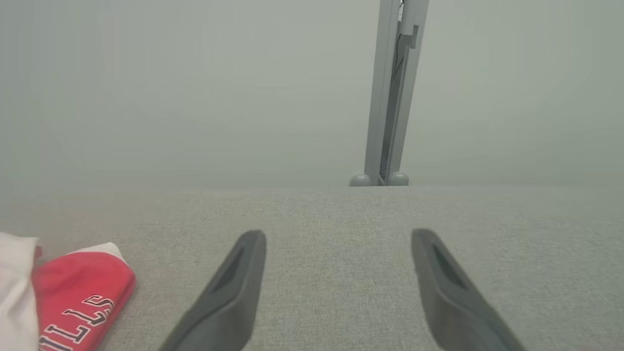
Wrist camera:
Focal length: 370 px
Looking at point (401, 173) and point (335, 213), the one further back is point (401, 173).
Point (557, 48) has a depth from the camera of 24 inches.
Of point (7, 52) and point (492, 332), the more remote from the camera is point (7, 52).
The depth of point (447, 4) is 23 inches.
